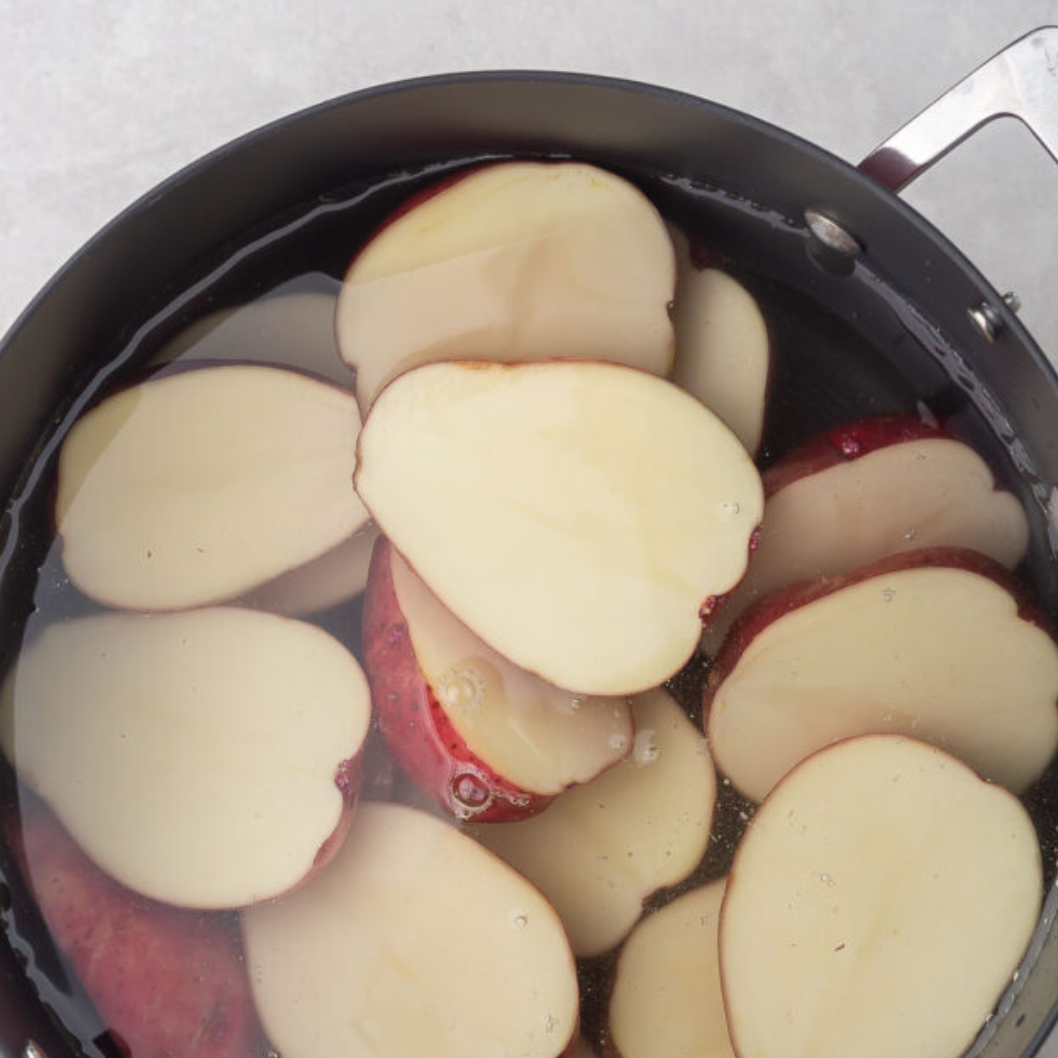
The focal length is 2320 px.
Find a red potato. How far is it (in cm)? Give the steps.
Location: (562, 511)
Edge pixels: (367, 421), (729, 585)
Size in pixels = √((729 - 367)² + (585 - 421)²) = 397 px
True size ≈ 8.2 cm
Distance = focal length × true size / size in pixels = 2320 × 8.2 / 397 = 47.9 cm
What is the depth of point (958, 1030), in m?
0.491
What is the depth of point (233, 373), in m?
0.500
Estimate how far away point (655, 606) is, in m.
0.480
